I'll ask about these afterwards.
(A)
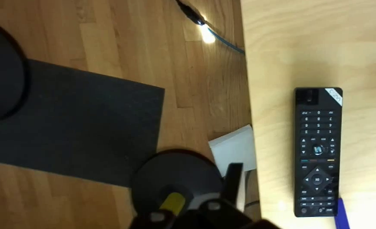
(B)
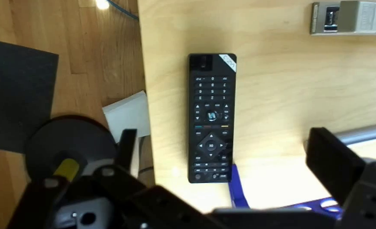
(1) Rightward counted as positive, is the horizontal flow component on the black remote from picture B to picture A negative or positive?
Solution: Positive.
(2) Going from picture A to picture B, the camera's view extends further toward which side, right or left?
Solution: Right.
